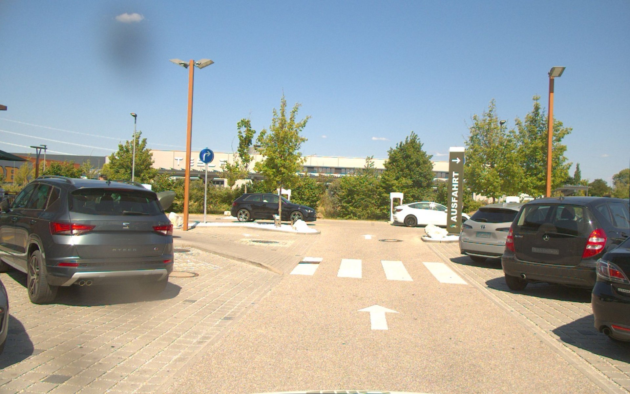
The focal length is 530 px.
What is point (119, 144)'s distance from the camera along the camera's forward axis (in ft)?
132

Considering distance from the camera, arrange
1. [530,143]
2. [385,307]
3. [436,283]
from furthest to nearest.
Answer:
[530,143] → [436,283] → [385,307]

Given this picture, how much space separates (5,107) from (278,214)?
35.6 ft

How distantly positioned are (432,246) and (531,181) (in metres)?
6.38

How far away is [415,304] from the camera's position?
25.3 ft

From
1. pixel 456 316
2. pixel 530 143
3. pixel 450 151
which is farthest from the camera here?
pixel 530 143

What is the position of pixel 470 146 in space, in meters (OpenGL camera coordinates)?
(5.81, 1.76, -20.54)

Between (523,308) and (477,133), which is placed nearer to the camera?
(523,308)

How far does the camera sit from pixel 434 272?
436 inches

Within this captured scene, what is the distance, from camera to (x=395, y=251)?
1482 centimetres

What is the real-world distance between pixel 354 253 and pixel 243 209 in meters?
12.5

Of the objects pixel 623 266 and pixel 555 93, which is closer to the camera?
pixel 623 266

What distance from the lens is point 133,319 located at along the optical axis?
253 inches

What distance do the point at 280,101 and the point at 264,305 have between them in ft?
49.0

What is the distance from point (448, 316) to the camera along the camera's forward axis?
696cm

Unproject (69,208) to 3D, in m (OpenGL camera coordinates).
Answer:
(-3.16, -0.18, -6.68)

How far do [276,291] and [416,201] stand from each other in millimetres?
22583

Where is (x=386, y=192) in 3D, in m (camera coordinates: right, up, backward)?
(4.33, 0.07, -34.89)

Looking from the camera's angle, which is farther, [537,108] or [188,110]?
[537,108]

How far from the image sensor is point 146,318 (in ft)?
21.4

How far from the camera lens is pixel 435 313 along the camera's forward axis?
7.16 meters

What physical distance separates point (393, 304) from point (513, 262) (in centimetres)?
244

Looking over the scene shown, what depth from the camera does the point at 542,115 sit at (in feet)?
66.4
